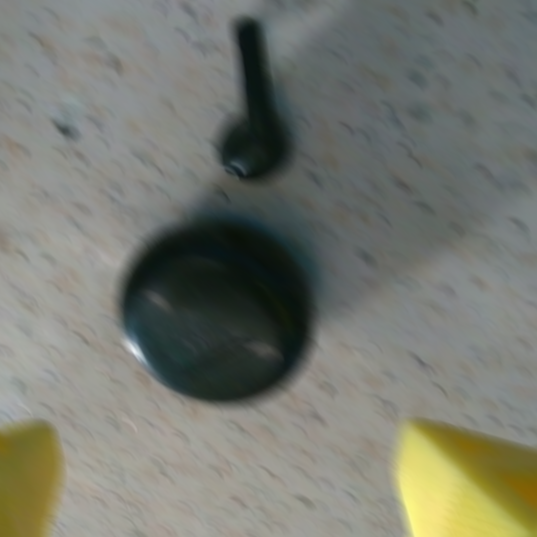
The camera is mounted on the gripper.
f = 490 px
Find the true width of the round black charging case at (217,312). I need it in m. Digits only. 0.047
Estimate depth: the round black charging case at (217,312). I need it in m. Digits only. 0.116
